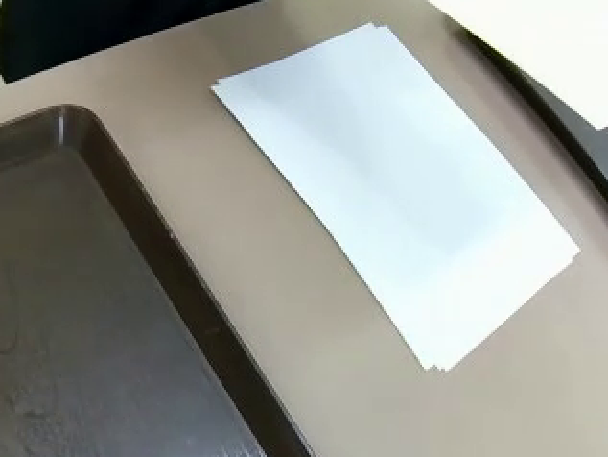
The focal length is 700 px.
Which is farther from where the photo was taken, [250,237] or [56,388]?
[250,237]

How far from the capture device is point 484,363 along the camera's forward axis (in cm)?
53.0

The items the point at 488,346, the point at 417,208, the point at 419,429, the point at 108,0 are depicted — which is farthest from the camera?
the point at 108,0

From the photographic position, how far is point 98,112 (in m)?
0.530

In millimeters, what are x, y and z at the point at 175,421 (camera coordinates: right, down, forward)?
(-80, 123, 424)

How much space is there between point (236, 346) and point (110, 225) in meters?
0.129

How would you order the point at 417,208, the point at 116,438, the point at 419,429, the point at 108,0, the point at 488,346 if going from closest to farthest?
the point at 116,438, the point at 419,429, the point at 488,346, the point at 417,208, the point at 108,0

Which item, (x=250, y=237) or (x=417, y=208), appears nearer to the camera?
(x=250, y=237)

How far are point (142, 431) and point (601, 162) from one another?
55.1cm

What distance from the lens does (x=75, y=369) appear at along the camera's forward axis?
1.372ft

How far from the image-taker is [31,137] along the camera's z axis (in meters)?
0.483

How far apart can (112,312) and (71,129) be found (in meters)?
0.147

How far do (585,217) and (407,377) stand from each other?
28.5cm

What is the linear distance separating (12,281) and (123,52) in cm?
23.6

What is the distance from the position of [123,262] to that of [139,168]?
85 millimetres

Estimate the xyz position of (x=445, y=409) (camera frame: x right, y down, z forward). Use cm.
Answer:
(10.9, 13.2, 49.9)

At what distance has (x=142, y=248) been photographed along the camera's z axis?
474 millimetres

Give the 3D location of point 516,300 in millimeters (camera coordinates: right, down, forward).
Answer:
(184, 58, 573)

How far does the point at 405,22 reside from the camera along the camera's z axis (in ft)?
2.336

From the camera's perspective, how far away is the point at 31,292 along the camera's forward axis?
17.08 inches

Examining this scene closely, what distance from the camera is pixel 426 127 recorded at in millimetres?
639

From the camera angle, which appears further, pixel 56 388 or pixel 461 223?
pixel 461 223

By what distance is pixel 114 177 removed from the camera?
0.485 meters
